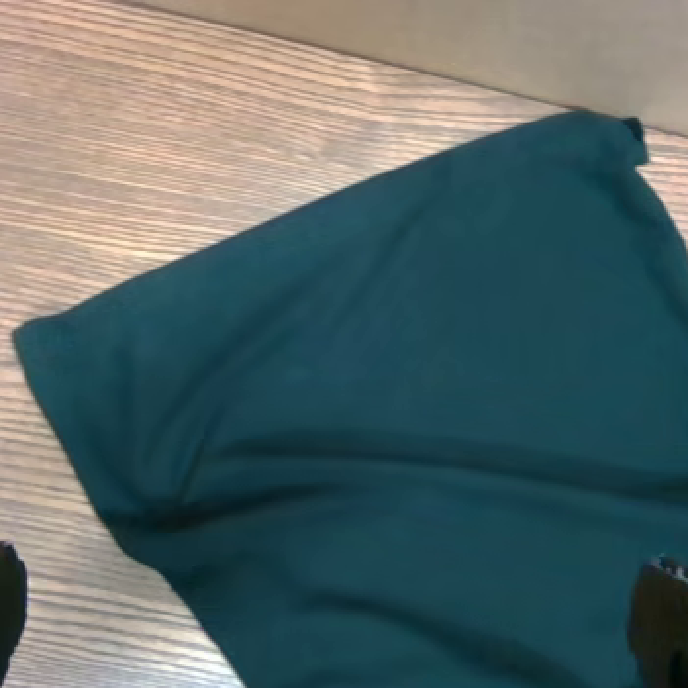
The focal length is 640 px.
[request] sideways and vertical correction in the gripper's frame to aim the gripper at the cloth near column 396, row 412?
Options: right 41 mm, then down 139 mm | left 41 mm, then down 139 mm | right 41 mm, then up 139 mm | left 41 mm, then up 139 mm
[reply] right 41 mm, then down 139 mm
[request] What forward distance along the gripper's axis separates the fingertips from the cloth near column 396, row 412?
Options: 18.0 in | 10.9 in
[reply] 10.9 in
